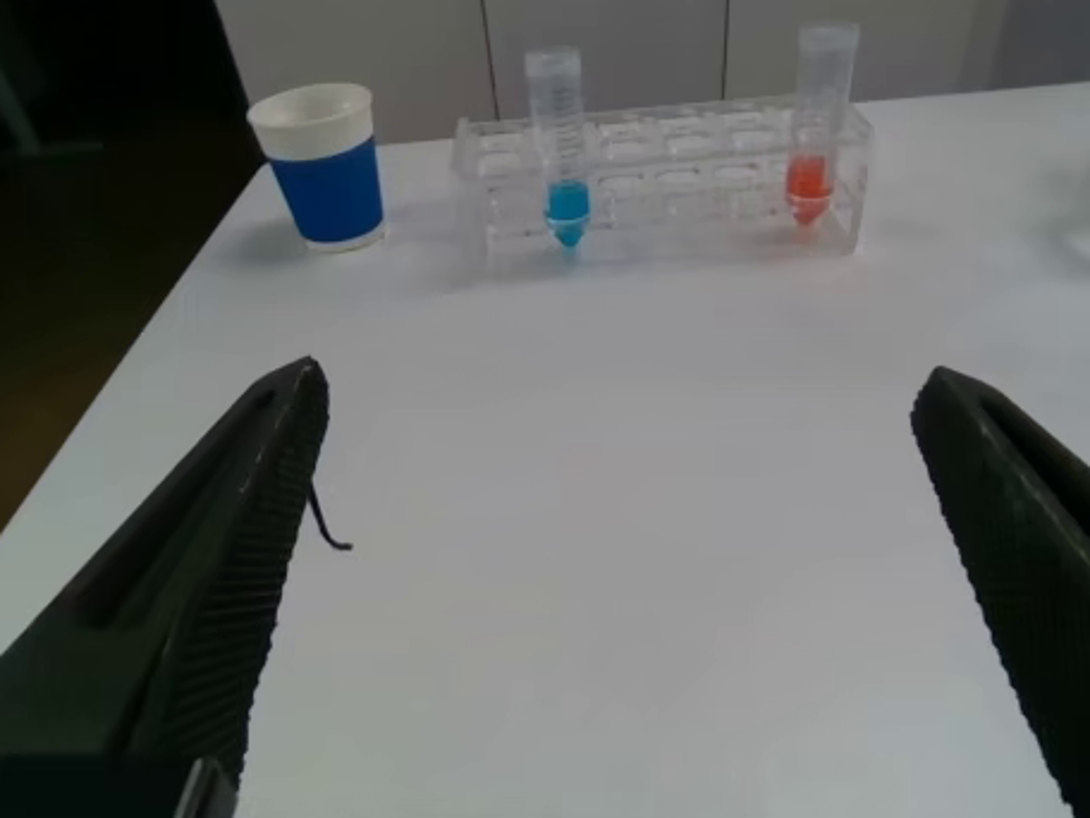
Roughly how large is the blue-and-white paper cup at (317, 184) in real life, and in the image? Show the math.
Actual size: about 10.6 cm
Edge pixels: (308, 87), (324, 249)
Apparent size = sqrt((324 - 308)^2 + (249 - 87)^2) = 163 px
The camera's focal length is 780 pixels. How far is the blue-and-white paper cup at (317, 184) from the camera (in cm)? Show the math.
Depth = focal length * actual size / apparent size = 780 * 10.6 / 163 = 50.7 cm
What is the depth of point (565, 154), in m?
0.45
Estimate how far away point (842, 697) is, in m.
0.26
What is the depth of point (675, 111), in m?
0.48
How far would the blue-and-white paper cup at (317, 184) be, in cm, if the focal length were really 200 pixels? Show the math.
Depth = focal length * actual size / apparent size = 200 * 10.6 / 163 = 13.0 cm
